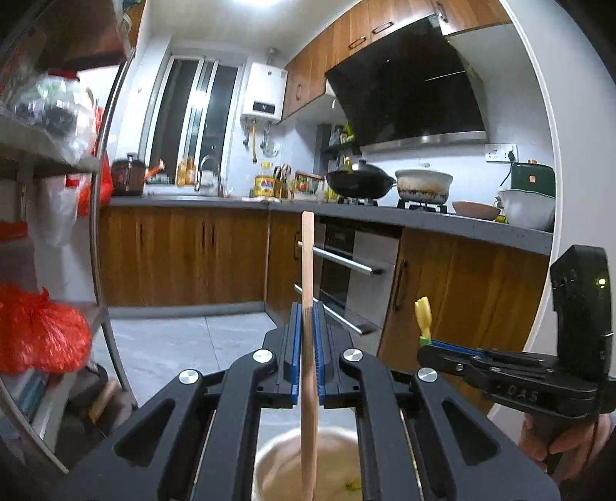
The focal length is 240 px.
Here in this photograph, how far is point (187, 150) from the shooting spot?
173.2 cm

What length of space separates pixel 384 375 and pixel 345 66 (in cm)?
149.6

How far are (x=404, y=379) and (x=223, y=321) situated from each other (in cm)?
155.3

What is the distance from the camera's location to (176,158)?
1704mm

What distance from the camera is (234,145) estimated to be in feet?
5.94

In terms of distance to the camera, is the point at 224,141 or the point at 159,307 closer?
the point at 159,307

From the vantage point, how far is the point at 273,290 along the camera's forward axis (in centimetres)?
150.2

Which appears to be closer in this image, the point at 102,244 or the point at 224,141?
the point at 102,244

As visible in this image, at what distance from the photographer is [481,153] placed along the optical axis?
79.4cm

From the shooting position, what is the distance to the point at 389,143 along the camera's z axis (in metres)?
1.22

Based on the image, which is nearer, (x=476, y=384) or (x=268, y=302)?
(x=476, y=384)

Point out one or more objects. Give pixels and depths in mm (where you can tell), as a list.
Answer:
- wooden chopstick (308,251): 154 mm
- cream cup (277,466)

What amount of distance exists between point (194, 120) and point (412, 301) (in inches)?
84.01

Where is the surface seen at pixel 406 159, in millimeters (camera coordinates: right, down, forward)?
(585, -542, 1207)

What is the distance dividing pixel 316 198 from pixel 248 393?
1.69m

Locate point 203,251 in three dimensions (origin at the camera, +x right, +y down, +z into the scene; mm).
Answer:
(-635, -10, 1371)

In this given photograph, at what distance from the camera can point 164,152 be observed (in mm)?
1639

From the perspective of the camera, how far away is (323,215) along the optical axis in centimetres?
97.9
